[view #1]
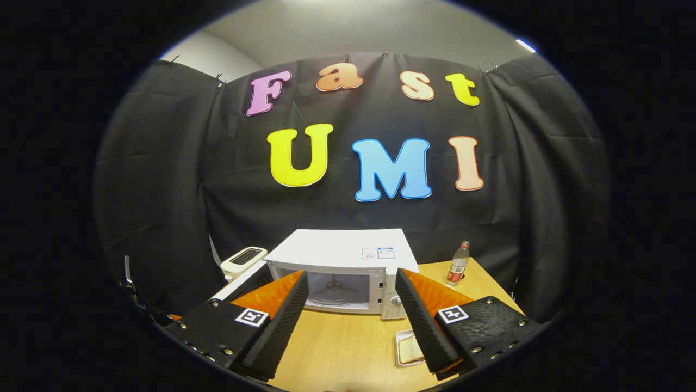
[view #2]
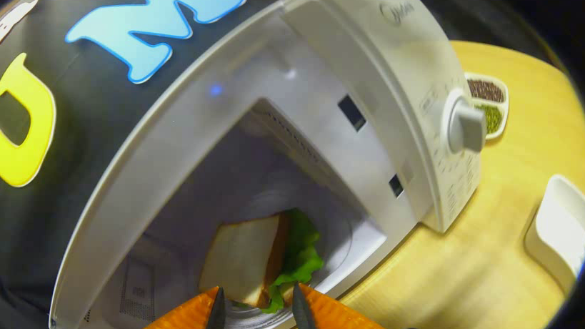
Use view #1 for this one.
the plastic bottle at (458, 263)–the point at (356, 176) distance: 58.2 centimeters.
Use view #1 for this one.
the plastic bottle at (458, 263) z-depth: 50.7 centimeters.
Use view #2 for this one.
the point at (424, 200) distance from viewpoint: 15.6 centimeters.
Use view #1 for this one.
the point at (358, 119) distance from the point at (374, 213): 49.0 centimeters.
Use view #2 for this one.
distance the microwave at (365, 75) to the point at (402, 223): 15.2 centimeters.
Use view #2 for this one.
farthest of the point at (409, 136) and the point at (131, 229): The point at (409, 136).
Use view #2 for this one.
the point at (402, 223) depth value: 18.4 centimeters.
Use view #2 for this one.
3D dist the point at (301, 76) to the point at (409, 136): 6.4 centimeters.
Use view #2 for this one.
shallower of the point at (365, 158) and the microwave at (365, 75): The microwave at (365, 75).
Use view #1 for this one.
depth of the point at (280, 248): 51.4 centimeters.
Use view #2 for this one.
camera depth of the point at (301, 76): 9.4 centimeters.
